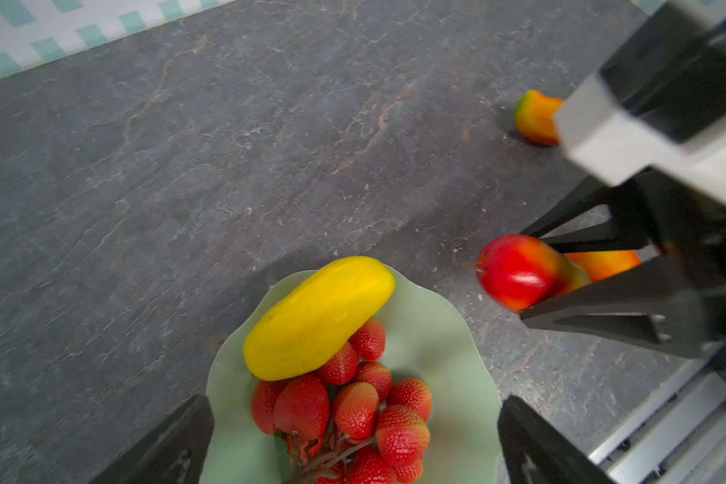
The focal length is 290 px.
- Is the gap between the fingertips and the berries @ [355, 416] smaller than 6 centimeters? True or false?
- False.
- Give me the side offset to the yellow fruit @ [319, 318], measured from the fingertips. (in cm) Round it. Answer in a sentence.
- I'd say 2 centimeters to the left.
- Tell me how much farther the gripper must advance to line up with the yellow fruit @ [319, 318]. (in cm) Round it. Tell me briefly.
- 10 centimeters.
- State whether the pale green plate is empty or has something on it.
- It has fruit on it
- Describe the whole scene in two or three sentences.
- A pale green plate with a wavy edge sits on a dark grey, veined surface, holding a yellow elongated fruit and a cluster of red, bumpy fruits on stems. To the right, a black and white robotic gripper is at a red and yellow fruit, with more orange-coloured pieces nearby. Dark gripper fingertips also show at the bottom of the view.
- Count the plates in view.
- One
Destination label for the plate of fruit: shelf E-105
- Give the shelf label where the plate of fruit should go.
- E-105
